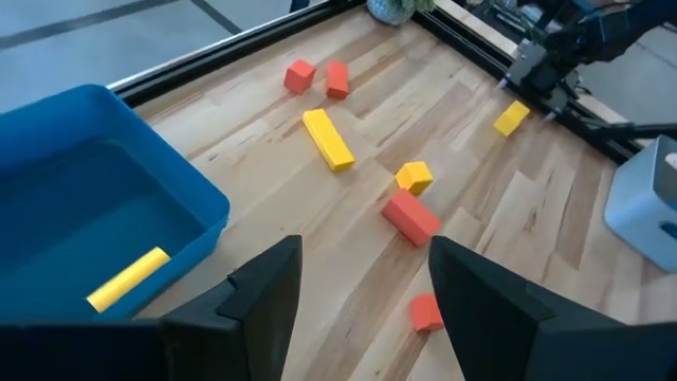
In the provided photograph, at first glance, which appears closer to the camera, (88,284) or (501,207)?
(88,284)

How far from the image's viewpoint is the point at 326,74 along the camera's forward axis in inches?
20.31

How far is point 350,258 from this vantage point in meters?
0.37

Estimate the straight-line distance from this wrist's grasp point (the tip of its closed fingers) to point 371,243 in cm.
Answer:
28.0

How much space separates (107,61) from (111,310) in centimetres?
171.5

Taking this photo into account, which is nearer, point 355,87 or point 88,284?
point 88,284

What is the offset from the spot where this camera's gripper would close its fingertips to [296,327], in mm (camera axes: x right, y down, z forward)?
(-51, 104, 205)

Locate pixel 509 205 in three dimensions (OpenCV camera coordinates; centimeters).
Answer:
(24.0, 1.7, 48.6)

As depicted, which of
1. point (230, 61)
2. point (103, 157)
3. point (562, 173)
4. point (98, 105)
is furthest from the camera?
point (562, 173)

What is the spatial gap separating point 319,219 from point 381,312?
118mm

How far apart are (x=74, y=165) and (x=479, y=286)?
38.9 centimetres

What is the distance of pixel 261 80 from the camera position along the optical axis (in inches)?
18.65

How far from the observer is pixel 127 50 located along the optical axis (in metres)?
1.60

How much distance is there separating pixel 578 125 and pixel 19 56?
1987 millimetres

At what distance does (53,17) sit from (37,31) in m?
0.12

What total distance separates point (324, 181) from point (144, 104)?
0.749ft

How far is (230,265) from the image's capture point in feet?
1.07

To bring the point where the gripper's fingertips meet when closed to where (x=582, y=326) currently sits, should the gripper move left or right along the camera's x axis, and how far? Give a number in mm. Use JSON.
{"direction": "right", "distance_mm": 30}

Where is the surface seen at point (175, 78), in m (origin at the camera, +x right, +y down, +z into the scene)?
(-0.202, -0.140, 0.415)

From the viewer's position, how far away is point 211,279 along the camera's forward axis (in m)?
0.32

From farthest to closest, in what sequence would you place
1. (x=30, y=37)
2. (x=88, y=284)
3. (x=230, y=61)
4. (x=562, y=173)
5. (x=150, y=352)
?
(x=30, y=37) > (x=562, y=173) > (x=230, y=61) > (x=88, y=284) > (x=150, y=352)

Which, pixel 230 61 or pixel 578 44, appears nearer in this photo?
pixel 230 61

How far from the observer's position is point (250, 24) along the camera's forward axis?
196.3 centimetres

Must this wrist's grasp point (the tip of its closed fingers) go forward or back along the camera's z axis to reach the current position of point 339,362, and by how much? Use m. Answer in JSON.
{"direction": "forward", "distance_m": 0.199}

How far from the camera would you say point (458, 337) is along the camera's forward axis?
0.284 feet

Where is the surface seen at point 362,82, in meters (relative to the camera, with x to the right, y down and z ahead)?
(0.034, -0.176, 0.539)

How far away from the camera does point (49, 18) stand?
61.50 inches
